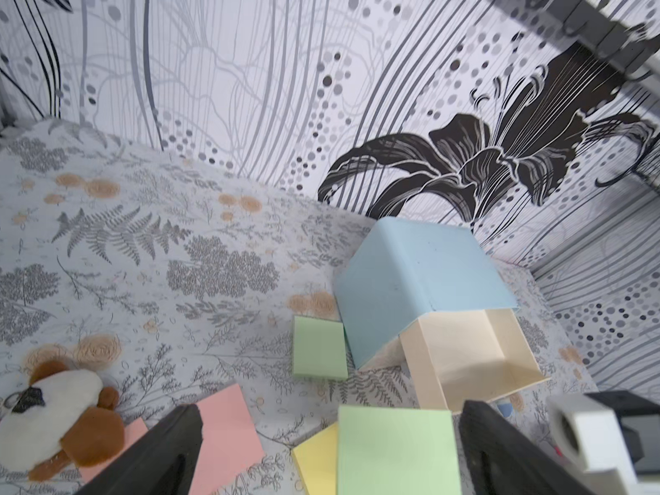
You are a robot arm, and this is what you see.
How far from the camera would you say the top tray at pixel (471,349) is?
About 348 mm.
Quick one: lateral offset from the jaws to the brown-and-white plush?
228 mm to the left.
Along the gripper's forward direction, how far do the fingertips have left to the brown-and-white plush?
About 88 mm.
In the gripper frame, how far must I translate up or down so I'm aligned with the brown-and-white plush?
130 mm down.
is the top tray on the gripper's right side
(Y/N)
Y.
